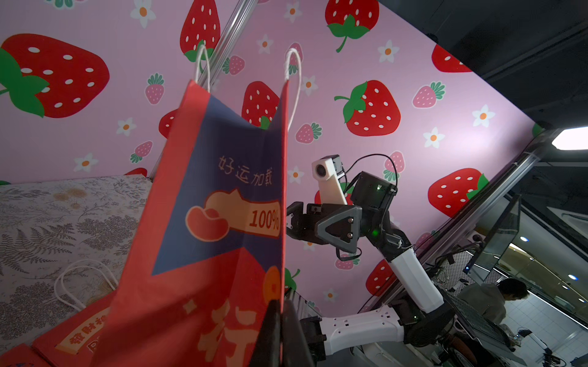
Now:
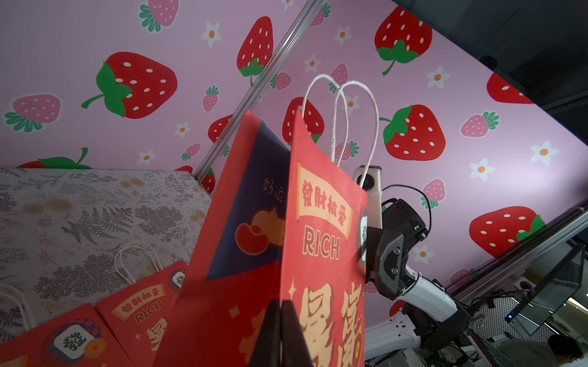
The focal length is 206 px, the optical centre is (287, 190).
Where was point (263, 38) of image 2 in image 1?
[207, 18]
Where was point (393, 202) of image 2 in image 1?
[361, 176]
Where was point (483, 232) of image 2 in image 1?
[440, 196]
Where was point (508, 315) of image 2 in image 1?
[465, 267]
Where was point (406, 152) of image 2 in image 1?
[366, 129]
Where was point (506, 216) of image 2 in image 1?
[457, 178]
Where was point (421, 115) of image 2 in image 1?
[376, 90]
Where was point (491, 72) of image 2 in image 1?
[435, 44]
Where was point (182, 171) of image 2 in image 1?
[134, 174]
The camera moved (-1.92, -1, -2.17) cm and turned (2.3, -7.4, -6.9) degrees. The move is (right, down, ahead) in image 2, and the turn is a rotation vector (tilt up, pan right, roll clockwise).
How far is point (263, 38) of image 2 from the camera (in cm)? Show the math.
Match in image 1: (207, 18)
Lens distortion: small, but non-square pixels can throw off triangulation
Depth ≈ 69.8 cm
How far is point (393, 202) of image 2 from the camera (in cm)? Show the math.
Match in image 1: (361, 176)
Lens distortion: small
Corrected for the turn = (361, 176) rotated by (-2.3, 7.4, 6.9) degrees = (393, 195)
Parallax in y = 195 - 202 = -7 px, too small to triangulate
Depth ≈ 34.7 cm
